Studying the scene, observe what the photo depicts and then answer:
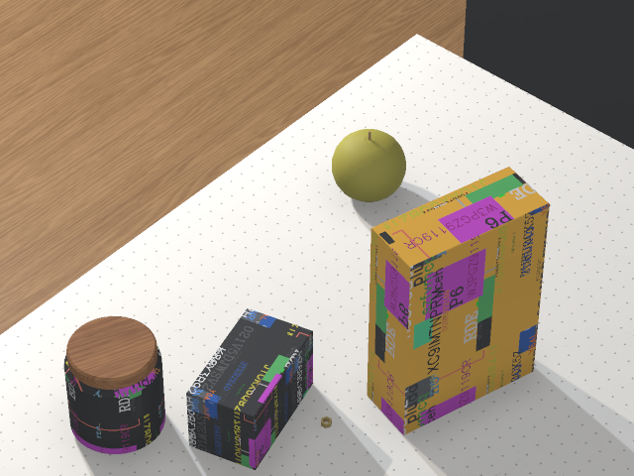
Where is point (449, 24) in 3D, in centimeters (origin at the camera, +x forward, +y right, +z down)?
(363.3, 21.1, -34.0)

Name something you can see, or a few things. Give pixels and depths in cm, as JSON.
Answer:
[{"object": "jar", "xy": [115, 385], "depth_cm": 202.4}]

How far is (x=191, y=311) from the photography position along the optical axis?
2.22 metres

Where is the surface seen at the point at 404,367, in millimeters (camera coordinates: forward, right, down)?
(2046, 79, 116)

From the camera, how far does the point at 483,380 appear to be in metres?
2.13

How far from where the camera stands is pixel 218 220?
2.32 meters

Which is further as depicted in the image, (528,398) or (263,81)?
(263,81)

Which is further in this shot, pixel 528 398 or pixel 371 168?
pixel 371 168

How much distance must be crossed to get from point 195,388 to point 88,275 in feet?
0.85

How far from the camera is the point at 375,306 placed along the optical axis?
2049mm

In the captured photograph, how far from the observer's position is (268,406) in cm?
205.3

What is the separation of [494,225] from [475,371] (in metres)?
0.17

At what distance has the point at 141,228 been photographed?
3282 millimetres

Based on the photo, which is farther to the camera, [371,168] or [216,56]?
[216,56]

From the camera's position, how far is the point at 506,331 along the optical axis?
210.0 cm

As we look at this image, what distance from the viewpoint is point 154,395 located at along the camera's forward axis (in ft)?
6.75

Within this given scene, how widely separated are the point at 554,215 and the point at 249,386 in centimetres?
43.7

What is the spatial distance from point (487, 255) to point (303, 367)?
0.715ft
